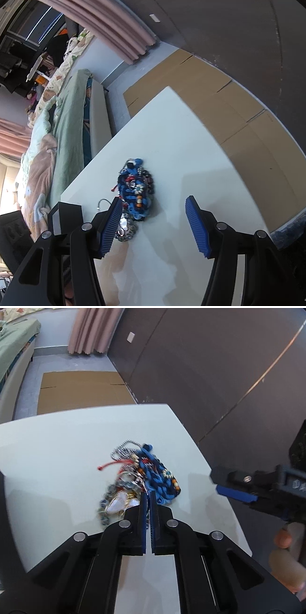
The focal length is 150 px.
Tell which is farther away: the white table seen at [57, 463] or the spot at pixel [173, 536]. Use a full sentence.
Between the white table seen at [57, 463] and the spot at pixel [173, 536], the greater distance from the camera belongs to the white table seen at [57, 463].
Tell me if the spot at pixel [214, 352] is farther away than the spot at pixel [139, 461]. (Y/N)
Y
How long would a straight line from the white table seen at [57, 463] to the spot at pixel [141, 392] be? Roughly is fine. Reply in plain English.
Straight-line distance, the white table seen at [57, 463] to the spot at pixel [141, 392]: 92 centimeters.
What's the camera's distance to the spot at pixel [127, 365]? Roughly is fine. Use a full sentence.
The spot at pixel [127, 365] lies at roughly 100 centimeters from the camera.
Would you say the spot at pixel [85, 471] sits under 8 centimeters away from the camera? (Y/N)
N
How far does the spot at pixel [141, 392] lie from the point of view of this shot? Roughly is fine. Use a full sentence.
The z-distance from the camera to the spot at pixel [141, 392] is 93 centimeters.
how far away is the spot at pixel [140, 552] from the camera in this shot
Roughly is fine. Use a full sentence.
The camera sees the spot at pixel [140, 552] at a depth of 6 centimeters.
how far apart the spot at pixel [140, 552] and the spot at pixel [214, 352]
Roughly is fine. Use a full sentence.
distance from the spot at pixel [140, 552] to the spot at pixel [214, 352] is roughly 72 centimeters
